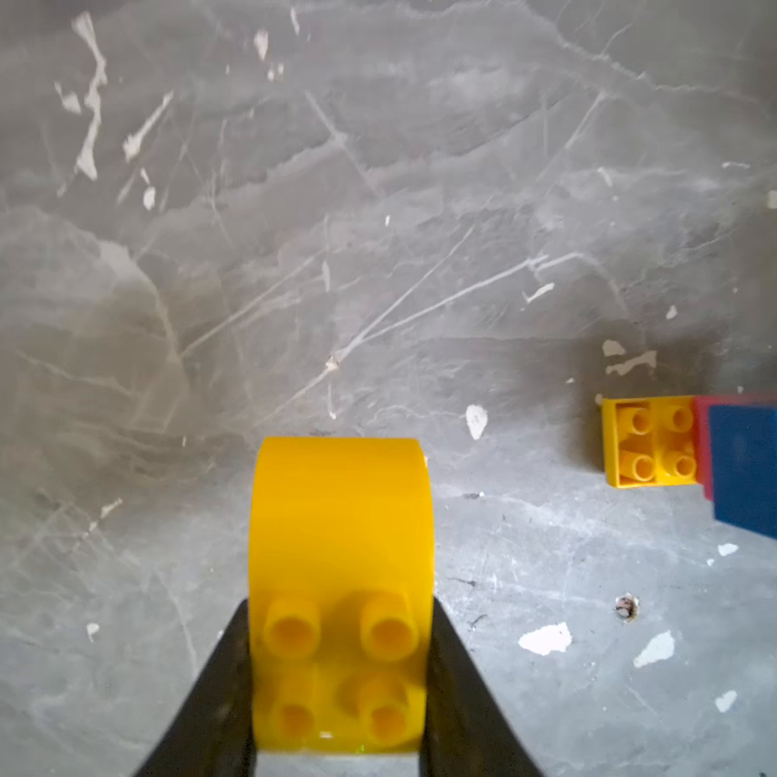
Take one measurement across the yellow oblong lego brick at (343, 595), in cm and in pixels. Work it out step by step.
True size ~ 3.1 cm
Opposite edges: (249, 593), (432, 597)
Size in pixels = sqrt((432 - 249)**2 + (597 - 593)**2) = 183 px
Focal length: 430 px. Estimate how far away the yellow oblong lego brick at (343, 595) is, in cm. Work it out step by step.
Distance = focal length * true size / size in pixels = 430 * 3.1 / 183 = 7.3 cm
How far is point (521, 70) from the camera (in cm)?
18.6
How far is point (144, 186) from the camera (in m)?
0.17
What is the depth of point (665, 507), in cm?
18.5
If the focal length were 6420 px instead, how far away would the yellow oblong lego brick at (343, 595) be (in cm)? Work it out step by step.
Distance = focal length * true size / size in pixels = 6420 * 3.1 / 183 = 108.8 cm
